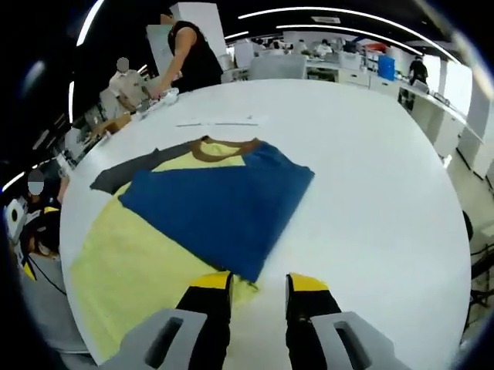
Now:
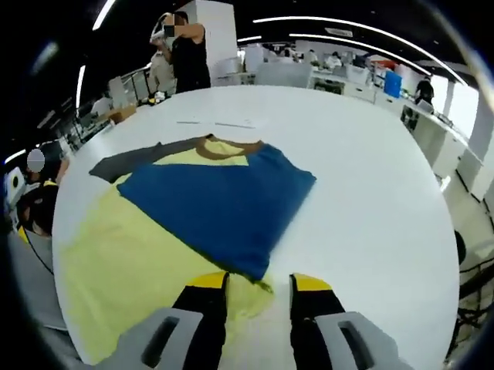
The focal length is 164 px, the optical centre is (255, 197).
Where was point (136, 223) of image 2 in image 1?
[139, 232]
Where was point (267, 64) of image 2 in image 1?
[259, 58]
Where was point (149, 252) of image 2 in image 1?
[154, 260]
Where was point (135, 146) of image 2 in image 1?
[133, 155]
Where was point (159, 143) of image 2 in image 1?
[156, 150]
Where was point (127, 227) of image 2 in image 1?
[131, 237]
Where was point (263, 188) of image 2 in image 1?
[261, 187]
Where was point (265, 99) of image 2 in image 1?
[258, 94]
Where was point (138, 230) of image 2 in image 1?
[142, 240]
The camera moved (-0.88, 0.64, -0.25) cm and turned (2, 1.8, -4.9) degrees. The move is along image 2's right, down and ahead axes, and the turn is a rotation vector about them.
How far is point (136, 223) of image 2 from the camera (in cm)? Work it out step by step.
Match in image 1: (139, 232)
Lens distortion: too large to triangulate
Depth ≈ 18.7 cm
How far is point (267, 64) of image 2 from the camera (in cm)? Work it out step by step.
Match in image 1: (259, 58)
Lens distortion: too large to triangulate
Depth ≈ 87.5 cm
